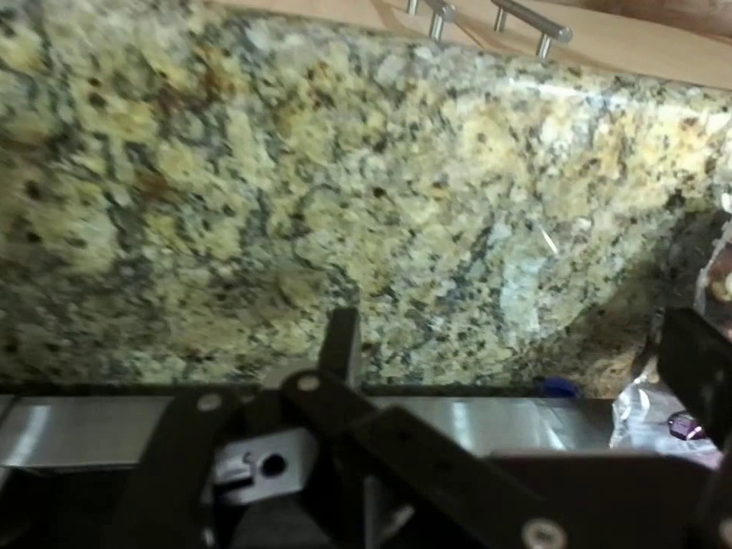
Q1. Roughly how far is the counter near 375,175 from the point at 317,102 in the actual scene? Tell me briefly.
A1. They're about 4.5 cm apart.

Q2. Roughly how far is the point at 644,379 from the point at 476,441 in the actual scene? Tell me briefly.
A2. They're about 9.6 cm apart.

Q3. Roughly how far is the point at 20,228 from the point at 304,406 in the actual scene? Tell me briefly.
A3. They're about 23.9 cm apart.

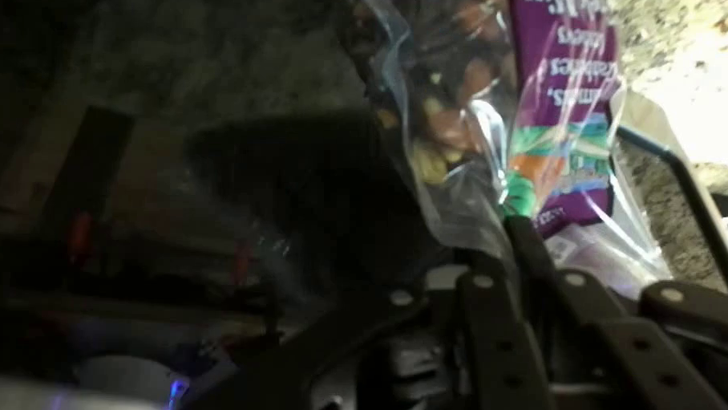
Q4. Roughly how far is the point at 716,176 from the point at 214,35 in the actual scene? Tell me briefly.
A4. They're about 39.2 cm apart.

Q5. Roughly how far is the point at 484,302 from the point at 440,210 in the actual scene? Tell me briefly.
A5. They're about 4.0 cm apart.

Q6. Roughly how far is the point at 621,322 from the point at 397,319 in the actual scene? Tell me briefly.
A6. They're about 4.2 cm apart.

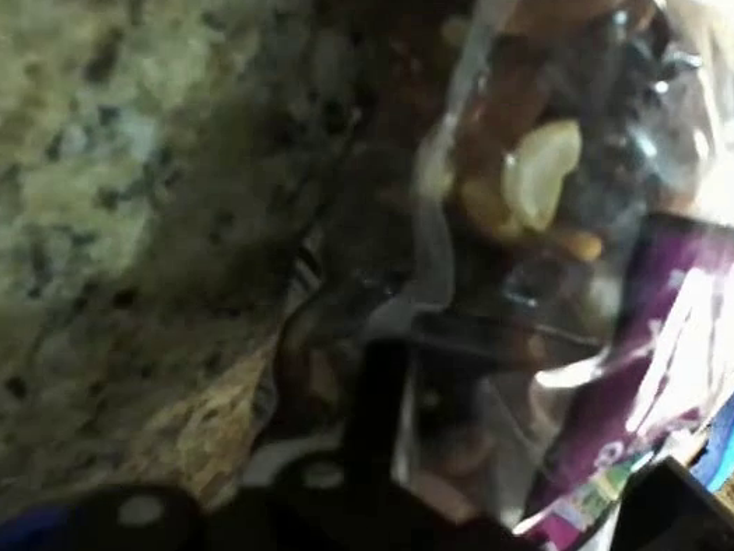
Q7. Roughly how far is the packet near 569,175 from the point at 217,34 in the actual scene? Tell me briefly.
A7. They're about 5.5 cm apart.

Q8. Roughly how far is the point at 494,344 from the point at 572,516 in the actual scene? Tell me briefly.
A8. They're about 7.6 cm apart.

Q9. Roughly how far is the point at 126,508 from the point at 228,106 in the actual scene? Tell me briefly.
A9. They're about 7.6 cm apart.

